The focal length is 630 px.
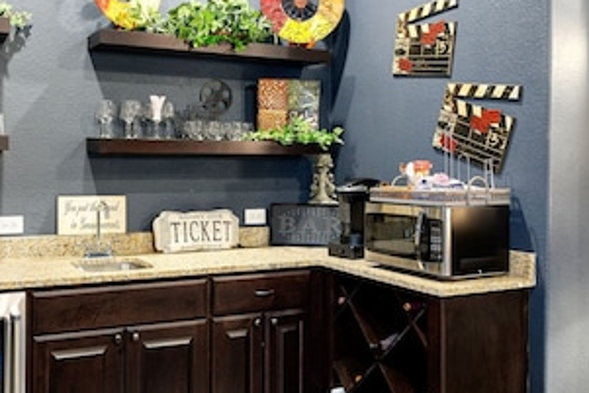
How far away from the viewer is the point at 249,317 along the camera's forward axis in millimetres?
3077

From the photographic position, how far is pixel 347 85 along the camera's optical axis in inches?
153

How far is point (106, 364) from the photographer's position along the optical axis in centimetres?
273

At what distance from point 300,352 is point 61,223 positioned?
4.58 feet

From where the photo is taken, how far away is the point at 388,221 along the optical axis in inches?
118

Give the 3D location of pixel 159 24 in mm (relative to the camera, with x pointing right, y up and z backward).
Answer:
(-724, 919, -3300)

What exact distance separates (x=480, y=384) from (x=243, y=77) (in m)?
2.10

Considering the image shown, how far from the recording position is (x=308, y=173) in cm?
401

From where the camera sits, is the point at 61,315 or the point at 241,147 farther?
the point at 241,147

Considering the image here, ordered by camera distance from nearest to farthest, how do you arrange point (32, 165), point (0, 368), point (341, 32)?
point (0, 368) → point (32, 165) → point (341, 32)

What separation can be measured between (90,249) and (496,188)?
1999mm

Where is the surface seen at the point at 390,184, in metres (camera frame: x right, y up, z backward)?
(0.50, 0.07, -3.44)

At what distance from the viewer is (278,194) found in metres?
3.91

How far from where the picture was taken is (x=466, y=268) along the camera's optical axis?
271cm

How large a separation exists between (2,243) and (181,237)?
92cm

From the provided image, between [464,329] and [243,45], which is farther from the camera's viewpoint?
[243,45]

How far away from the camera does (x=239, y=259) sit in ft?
10.6

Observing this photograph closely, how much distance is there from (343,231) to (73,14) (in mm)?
1827

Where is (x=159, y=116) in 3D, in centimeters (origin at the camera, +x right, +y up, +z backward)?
(-73, 43, -334)

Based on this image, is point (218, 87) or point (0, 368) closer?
point (0, 368)

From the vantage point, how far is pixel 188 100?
359cm

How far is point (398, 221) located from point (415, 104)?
2.53 ft

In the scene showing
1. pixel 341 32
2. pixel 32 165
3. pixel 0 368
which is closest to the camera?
pixel 0 368
